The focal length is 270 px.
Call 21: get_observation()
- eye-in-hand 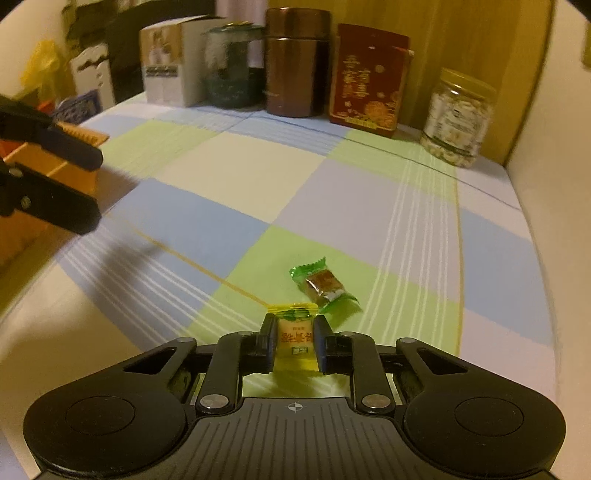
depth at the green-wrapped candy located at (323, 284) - 177 millimeters
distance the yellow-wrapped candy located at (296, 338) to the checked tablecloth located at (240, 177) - 197 millimeters
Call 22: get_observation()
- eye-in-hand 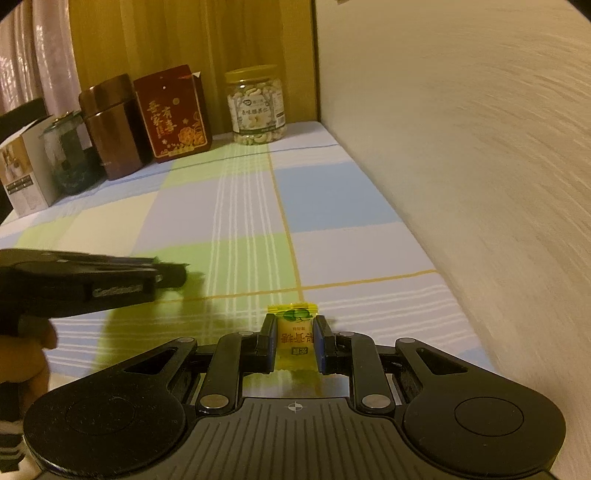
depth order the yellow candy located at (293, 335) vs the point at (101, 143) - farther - the point at (101, 143)
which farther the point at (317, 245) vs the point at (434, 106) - the point at (317, 245)
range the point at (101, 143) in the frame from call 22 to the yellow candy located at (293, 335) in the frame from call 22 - 511 millimeters
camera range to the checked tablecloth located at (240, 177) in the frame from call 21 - 277 millimeters
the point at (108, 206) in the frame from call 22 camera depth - 362 millimeters
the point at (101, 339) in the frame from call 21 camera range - 143 millimeters
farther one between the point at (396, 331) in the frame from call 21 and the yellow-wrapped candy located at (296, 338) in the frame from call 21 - the point at (396, 331) in the frame from call 21
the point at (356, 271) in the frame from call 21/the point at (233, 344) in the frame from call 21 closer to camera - the point at (233, 344) in the frame from call 21
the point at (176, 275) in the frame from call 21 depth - 185 millimeters
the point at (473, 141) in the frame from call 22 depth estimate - 144 millimeters
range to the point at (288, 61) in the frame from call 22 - 449 millimeters
